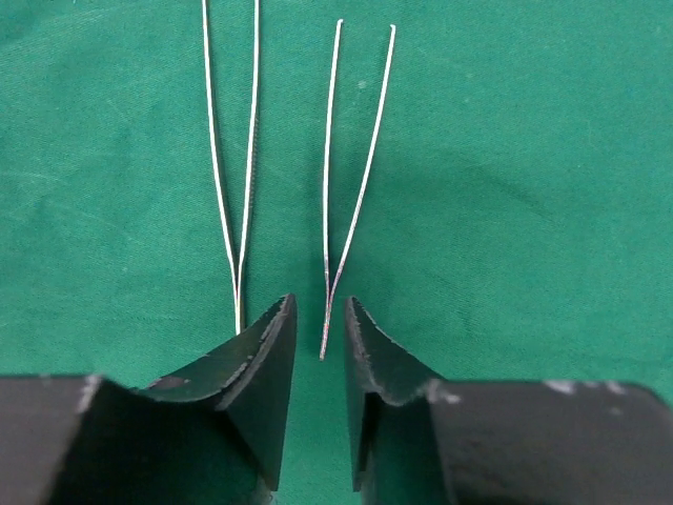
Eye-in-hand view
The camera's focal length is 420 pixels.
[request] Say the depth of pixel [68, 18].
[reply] about 0.163 m
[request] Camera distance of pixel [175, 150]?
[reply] about 0.169 m
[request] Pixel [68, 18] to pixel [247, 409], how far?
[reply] about 0.176 m
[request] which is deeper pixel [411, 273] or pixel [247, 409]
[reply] pixel [411, 273]
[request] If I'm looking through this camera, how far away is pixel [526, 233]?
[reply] about 0.168 m
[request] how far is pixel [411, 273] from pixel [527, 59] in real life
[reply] about 0.094 m
